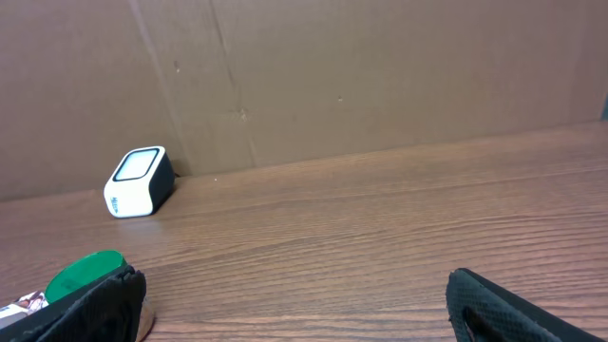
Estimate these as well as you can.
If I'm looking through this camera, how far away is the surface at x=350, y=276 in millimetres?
336 millimeters

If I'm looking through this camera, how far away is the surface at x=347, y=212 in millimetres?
448 millimeters

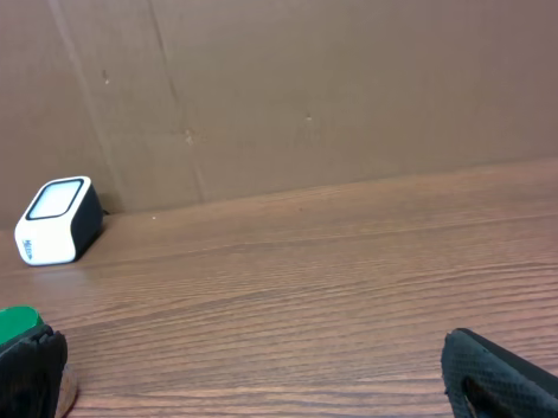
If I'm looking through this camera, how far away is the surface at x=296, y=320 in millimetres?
365 millimeters

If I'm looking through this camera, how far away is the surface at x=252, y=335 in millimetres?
356 millimeters

